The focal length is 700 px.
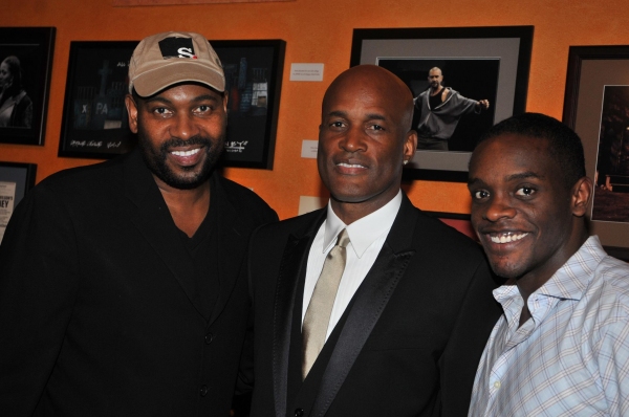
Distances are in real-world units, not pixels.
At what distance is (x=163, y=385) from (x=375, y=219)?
777 millimetres

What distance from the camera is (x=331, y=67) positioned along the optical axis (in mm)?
3145

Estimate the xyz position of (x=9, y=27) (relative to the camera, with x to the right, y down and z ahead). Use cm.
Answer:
(-163, -97, 375)

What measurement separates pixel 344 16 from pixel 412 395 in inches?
74.6

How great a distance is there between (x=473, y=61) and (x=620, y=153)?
2.22 feet

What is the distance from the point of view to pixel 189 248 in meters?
2.16

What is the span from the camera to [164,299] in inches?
80.1

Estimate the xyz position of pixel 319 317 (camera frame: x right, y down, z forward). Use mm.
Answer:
(13, 297, 1896)

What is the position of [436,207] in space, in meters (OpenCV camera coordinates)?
(0.51, 0.00, 2.92)

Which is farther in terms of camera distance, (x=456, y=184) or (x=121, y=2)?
(x=121, y=2)

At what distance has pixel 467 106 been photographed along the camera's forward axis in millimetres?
2850

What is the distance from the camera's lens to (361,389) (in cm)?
181

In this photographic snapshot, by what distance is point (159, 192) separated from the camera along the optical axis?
216 cm

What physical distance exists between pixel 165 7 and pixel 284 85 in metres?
0.79

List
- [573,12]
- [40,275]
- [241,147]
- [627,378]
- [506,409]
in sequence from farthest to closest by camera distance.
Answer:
[241,147] → [573,12] → [40,275] → [506,409] → [627,378]

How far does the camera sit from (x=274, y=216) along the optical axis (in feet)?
8.55

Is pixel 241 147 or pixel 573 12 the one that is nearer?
pixel 573 12

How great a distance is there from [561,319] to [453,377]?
41 cm

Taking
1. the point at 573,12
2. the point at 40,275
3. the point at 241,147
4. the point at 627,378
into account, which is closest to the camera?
the point at 627,378

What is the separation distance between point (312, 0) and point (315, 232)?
1.49 m

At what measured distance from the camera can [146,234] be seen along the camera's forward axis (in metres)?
2.07

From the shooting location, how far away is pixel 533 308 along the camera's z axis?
1620 millimetres
